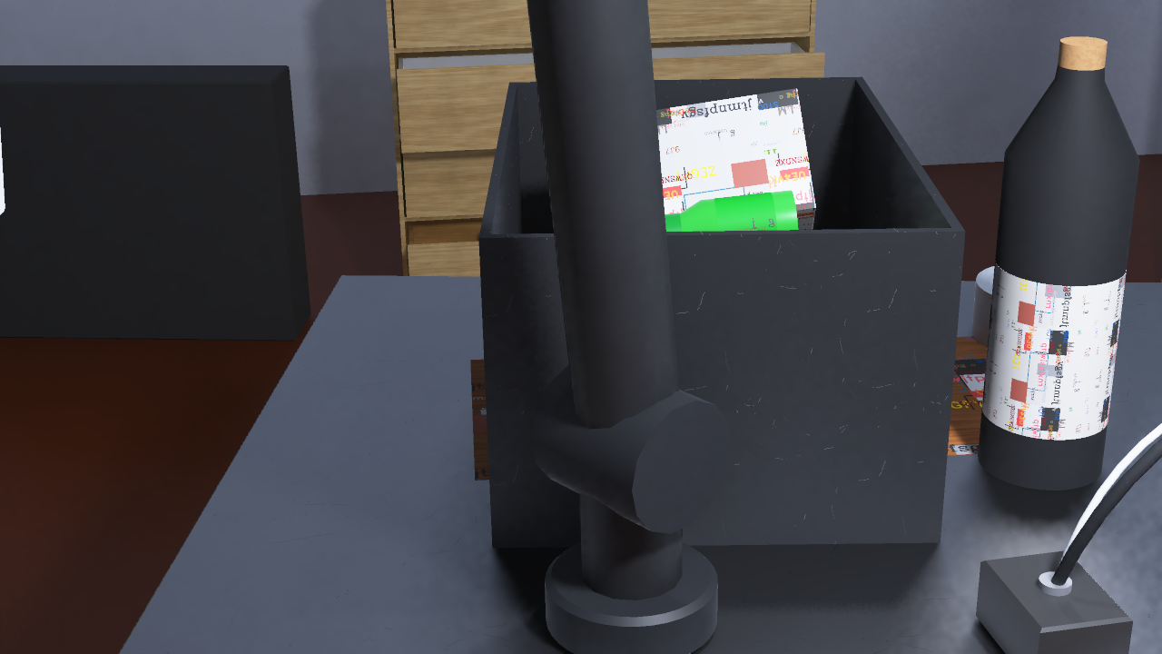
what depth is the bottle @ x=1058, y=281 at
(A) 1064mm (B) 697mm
(A) 1064mm
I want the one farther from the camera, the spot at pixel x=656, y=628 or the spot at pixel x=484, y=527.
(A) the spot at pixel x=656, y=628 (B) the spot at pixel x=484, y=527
(B) the spot at pixel x=484, y=527
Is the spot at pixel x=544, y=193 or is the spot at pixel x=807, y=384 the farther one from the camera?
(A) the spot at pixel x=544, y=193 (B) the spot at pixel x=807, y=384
(A) the spot at pixel x=544, y=193
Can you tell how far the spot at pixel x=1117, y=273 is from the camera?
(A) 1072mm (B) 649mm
(A) 1072mm
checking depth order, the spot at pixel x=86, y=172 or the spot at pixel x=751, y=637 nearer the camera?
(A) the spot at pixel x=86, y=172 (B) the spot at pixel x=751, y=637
(B) the spot at pixel x=751, y=637
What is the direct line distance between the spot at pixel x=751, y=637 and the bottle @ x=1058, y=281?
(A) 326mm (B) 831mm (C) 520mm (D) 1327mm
(A) 326mm
